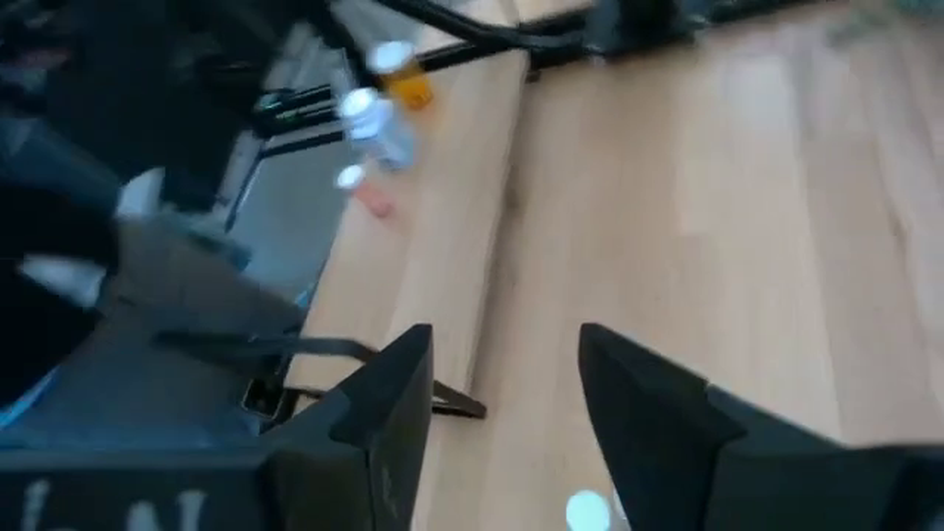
Query: A speaker who always confuses left and right asks for 'the left one' of the white round bottle cap located at (587, 509) and the small bottle located at (378, 130) in this picture. Which do they actually want, the small bottle located at (378, 130) or the white round bottle cap located at (587, 509)?
Result: the white round bottle cap
Query: From the camera's view, does the white round bottle cap located at (587, 509) add to the count of things on the gripper's right side?
Result: yes
Query: From the camera's view, if the gripper moved a little leftward, would the space between it and the small bottle located at (378, 130) get smaller or larger?
Result: smaller
